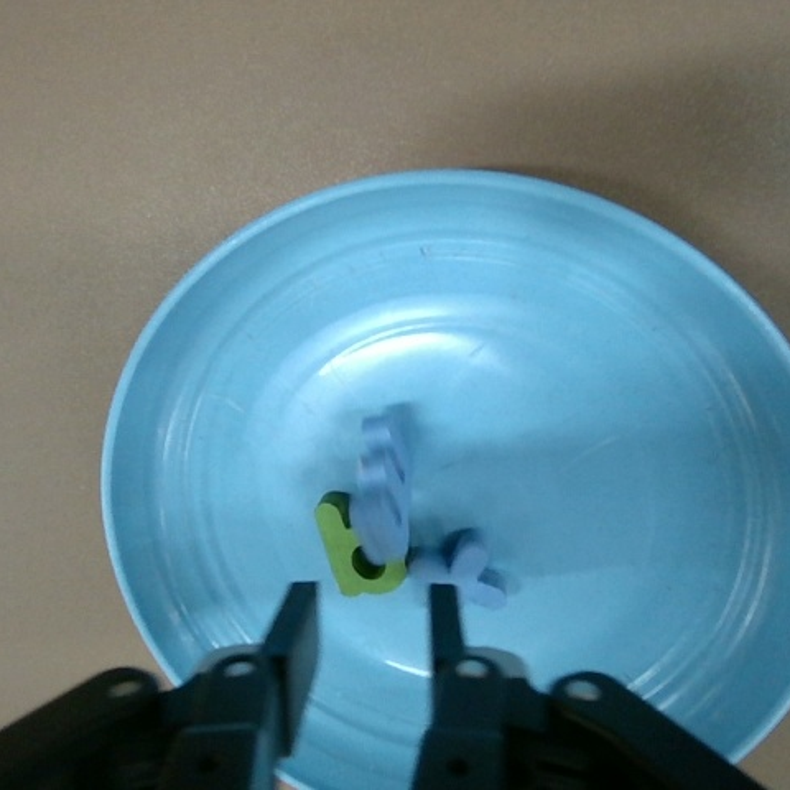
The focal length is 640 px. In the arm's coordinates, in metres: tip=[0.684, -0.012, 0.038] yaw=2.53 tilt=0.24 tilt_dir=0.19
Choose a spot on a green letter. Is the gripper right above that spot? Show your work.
Green letter: pixel (356, 557)
Going straight down, the gripper lands at: (392, 583)
Error right in the picture ≈ -0.012 m
Error up in the picture ≈ 0.006 m
Picture right, in the arm's axes = (cos(yaw), sin(yaw)) = (cos(2.53), sin(2.53)) = (-0.819, 0.574)
Picture up, in the arm's axes = (-sin(yaw), cos(yaw)) = (-0.574, -0.819)
Move = error right * picture right + error up * picture up = -0.012 * (-0.819, 0.574) + 0.006 * (-0.574, -0.819) = (0.006, -0.012) m
New position = tip + move = (0.684, -0.012) + (0.006, -0.012) = (0.690, -0.024) m
Distance to move = sqrt(0.006^2 + (-0.012)^2) = 0.013 m
Lined up (within 0.02 m)? 0.013 < 0.02, so yes
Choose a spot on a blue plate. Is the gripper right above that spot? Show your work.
Blue plate: pixel (619, 329)
Going straight down, the gripper lands at: (392, 583)
Error right in the picture ≈ 0.061 m
Error up in the picture ≈ 0.076 m
Picture right, in the arm's axes = (cos(yaw), sin(yaw)) = (cos(2.53), sin(2.53)) = (-0.819, 0.574)
Picture up, in the arm's axes = (-sin(yaw), cos(yaw)) = (-0.574, -0.819)
Move = error right * picture right + error up * picture up = 0.061 * (-0.819, 0.574) + 0.076 * (-0.574, -0.819) = (-0.094, -0.027) m
New position = tip + move = (0.684, -0.012) + (-0.094, -0.027) = (0.590, -0.039) m
Distance to move = sqrt((-0.094)^2 + (-0.027)^2) = 0.098 m
Lined up (within 0.02 m)? 0.098 >= 0.02, so no
